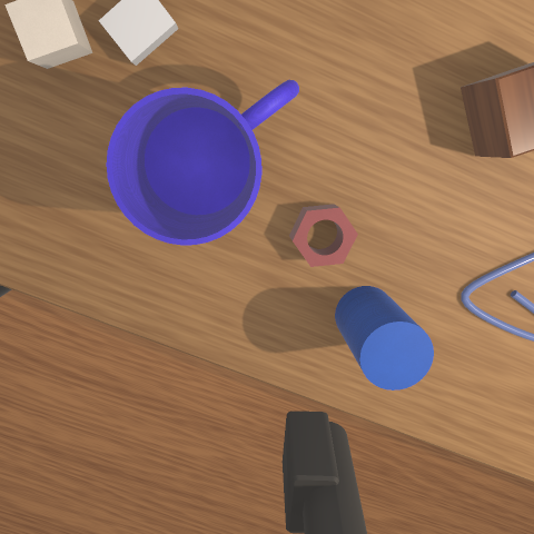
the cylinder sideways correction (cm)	right: 11
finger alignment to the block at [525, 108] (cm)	right: 19, then up: 1
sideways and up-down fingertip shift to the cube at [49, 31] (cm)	left: 9, then up: 5
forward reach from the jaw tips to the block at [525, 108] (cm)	23
